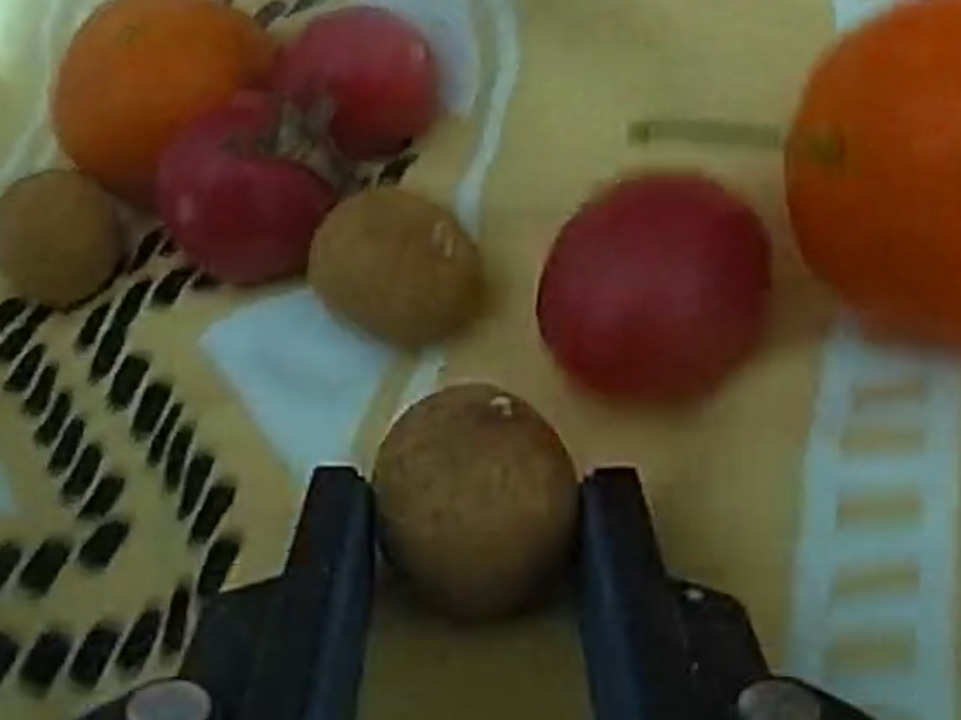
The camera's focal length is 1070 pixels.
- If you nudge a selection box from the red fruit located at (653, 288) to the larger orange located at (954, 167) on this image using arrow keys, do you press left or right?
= right
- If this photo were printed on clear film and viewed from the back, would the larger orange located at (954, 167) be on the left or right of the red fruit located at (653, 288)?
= left
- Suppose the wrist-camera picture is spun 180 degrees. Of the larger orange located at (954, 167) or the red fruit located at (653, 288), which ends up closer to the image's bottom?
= the larger orange
